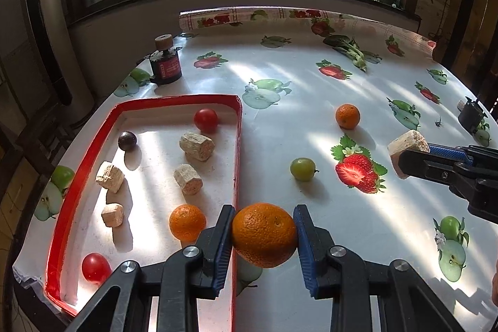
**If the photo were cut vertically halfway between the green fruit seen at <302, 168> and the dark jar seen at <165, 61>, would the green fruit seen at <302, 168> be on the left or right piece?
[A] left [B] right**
B

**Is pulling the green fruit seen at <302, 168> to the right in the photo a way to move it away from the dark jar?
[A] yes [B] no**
A

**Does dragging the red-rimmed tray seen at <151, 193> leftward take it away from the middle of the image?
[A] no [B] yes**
B

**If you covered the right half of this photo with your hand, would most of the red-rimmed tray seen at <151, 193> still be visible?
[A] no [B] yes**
B

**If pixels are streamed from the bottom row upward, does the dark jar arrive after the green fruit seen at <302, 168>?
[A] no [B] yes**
B

